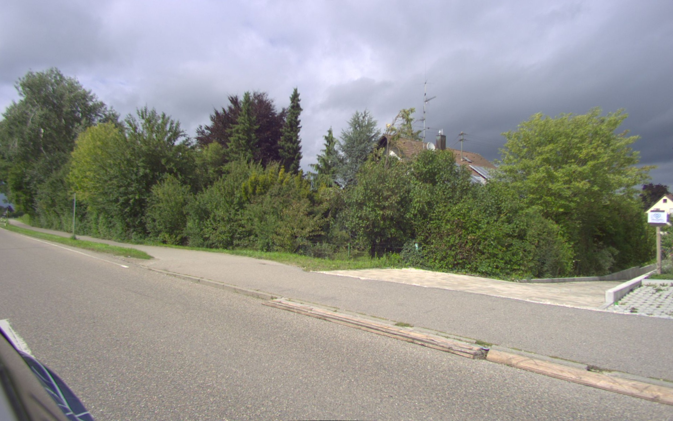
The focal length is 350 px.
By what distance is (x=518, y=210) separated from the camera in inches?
512

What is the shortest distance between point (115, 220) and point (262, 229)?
18.6 meters

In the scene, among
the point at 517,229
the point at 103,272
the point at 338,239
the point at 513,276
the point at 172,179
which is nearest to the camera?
the point at 103,272

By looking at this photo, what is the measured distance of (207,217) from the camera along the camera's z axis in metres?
21.3

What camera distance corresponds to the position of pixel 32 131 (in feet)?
143

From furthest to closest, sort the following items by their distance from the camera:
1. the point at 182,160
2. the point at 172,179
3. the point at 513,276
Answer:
the point at 182,160 > the point at 172,179 > the point at 513,276

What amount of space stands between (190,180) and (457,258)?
21.7 metres

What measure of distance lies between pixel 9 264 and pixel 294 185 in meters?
14.0

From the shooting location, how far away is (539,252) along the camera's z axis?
40.5ft

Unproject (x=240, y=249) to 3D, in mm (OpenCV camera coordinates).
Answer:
(-3963, 1722, 15358)

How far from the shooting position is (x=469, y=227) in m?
11.6

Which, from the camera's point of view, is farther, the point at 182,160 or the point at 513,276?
the point at 182,160

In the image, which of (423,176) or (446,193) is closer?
(446,193)

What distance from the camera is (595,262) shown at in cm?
1656

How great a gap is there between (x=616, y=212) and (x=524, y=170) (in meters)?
6.06

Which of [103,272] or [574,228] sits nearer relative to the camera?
[103,272]

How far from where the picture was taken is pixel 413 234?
40.3 ft

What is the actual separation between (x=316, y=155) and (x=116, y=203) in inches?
610

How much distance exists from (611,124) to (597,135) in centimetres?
61

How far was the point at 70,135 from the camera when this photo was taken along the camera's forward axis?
4908 centimetres

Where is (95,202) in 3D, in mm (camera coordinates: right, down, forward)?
(-20147, -531, 29870)

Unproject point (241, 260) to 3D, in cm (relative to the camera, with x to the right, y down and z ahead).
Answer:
(-303, 166, 1175)

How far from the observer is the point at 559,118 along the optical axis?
1479 centimetres
